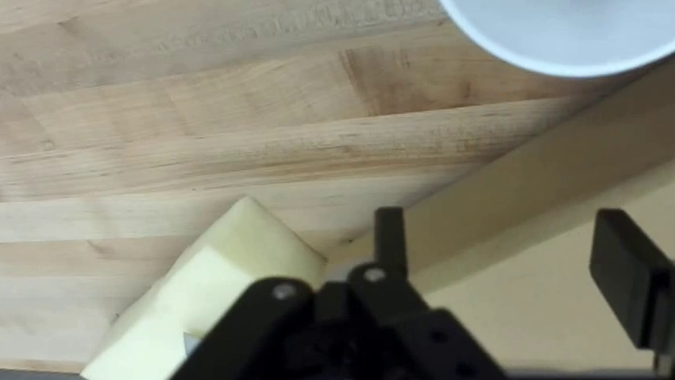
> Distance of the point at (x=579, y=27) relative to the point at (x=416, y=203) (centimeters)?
about 19.5 centimeters
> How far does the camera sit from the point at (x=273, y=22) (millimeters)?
about 316 millimeters
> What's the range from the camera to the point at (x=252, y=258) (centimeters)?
about 38.4 centimeters
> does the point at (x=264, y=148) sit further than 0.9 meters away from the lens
nope
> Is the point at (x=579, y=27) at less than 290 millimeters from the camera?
yep
